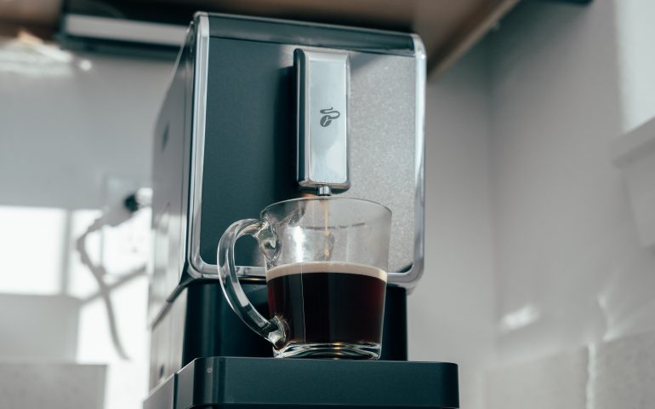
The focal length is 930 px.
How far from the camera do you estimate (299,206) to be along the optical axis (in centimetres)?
82

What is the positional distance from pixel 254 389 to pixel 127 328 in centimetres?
71

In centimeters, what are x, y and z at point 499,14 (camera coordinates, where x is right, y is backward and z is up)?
(24, -129, 26)

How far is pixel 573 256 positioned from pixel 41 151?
2.69 feet

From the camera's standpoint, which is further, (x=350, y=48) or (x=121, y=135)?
(x=121, y=135)

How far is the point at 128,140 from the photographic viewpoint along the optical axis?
4.86 feet

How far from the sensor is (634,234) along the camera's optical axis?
1.17 m

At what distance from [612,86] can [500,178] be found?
0.35 meters

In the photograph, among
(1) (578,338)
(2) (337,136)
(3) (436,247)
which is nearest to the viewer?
(2) (337,136)

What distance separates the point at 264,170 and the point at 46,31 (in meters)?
0.67

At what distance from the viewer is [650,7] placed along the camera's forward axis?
1.22 m

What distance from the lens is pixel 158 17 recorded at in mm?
1336

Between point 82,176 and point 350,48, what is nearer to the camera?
point 350,48

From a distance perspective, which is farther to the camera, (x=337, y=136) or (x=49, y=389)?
(x=49, y=389)

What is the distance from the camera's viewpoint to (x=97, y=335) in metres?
1.41

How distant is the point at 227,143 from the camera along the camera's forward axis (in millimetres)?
933

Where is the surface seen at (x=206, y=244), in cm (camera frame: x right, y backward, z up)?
(-12, -90, -4)

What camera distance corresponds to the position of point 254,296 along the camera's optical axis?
35.6 inches

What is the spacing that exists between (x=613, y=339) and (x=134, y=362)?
2.28ft

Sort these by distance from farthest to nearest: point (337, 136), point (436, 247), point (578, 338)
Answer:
point (436, 247), point (578, 338), point (337, 136)

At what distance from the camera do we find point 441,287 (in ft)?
5.04

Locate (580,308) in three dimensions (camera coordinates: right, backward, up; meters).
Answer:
(0.35, -1.29, -0.14)

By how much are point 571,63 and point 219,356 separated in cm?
78
